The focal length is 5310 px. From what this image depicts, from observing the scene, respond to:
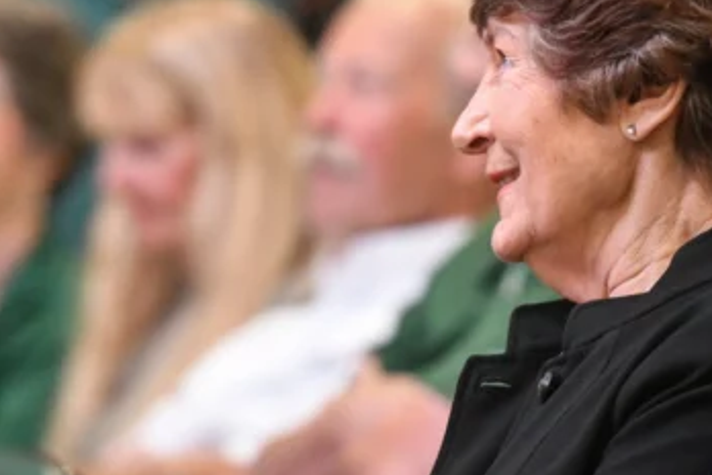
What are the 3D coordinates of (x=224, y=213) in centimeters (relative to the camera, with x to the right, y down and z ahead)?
(-21, -4, 834)

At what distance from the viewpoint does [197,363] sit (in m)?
8.06

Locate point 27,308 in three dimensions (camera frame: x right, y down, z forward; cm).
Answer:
(-53, 11, 863)

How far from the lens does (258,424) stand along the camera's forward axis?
7.37m

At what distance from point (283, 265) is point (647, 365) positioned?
445cm

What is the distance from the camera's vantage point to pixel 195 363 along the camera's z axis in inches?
319

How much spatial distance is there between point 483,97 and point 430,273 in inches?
108

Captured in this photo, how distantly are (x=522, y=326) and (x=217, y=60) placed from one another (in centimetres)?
429

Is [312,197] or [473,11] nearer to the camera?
[473,11]

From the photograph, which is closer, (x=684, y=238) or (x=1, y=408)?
(x=684, y=238)

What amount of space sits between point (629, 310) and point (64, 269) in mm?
4840

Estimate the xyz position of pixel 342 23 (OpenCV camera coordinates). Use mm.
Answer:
(-20, -320, 7968)

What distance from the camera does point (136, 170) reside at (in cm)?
854

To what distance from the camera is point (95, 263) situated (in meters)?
8.62

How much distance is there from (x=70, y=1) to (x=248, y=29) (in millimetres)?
3243

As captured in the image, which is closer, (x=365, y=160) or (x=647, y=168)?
(x=647, y=168)

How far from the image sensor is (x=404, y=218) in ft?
24.9

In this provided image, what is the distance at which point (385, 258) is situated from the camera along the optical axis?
295 inches

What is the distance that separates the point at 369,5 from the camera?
7859 mm

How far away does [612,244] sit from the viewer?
4.10m

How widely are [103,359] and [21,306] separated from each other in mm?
314
